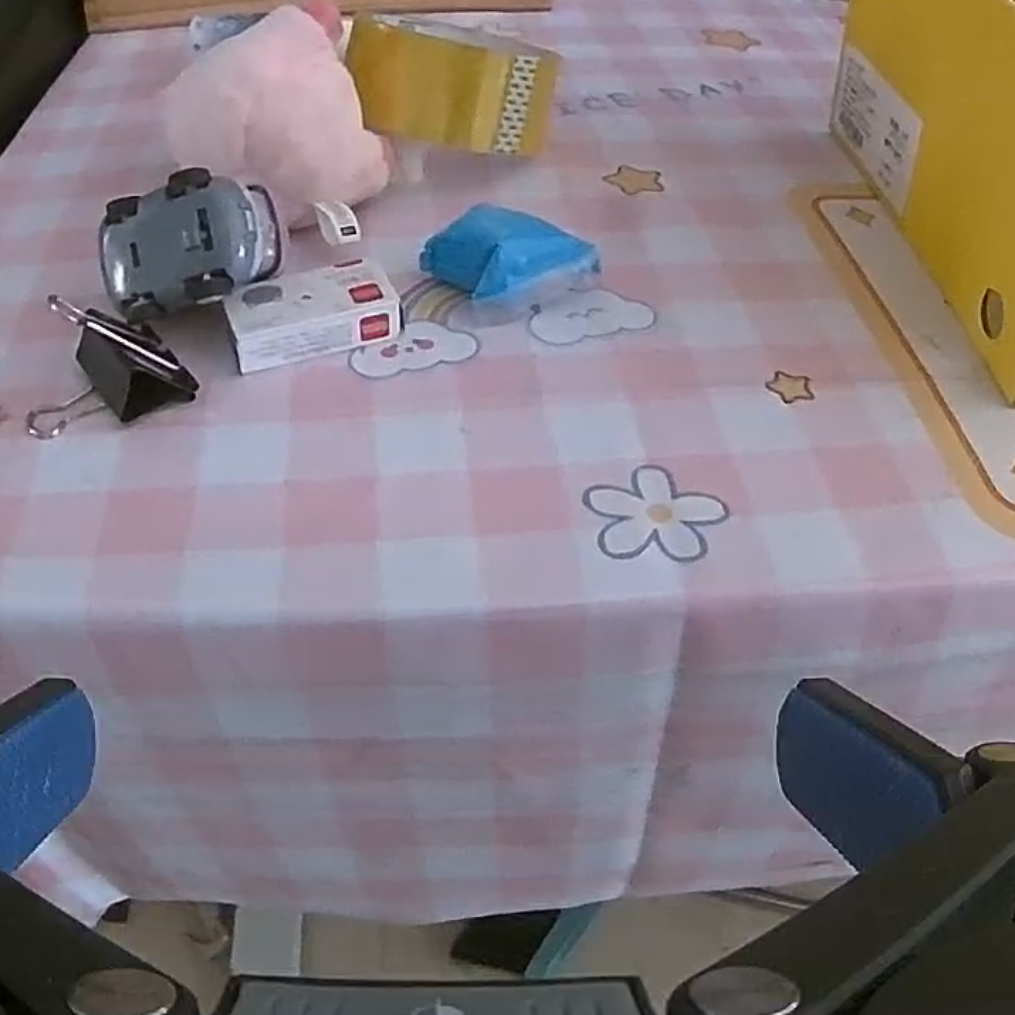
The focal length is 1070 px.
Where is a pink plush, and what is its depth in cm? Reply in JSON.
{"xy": [269, 104], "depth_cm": 35.7}
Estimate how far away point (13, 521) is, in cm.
28.9
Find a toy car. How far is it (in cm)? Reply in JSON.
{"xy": [173, 250], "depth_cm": 33.0}
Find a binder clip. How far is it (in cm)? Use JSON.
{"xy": [127, 366], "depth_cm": 31.5}
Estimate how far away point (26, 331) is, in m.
0.36
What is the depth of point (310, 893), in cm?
36.9
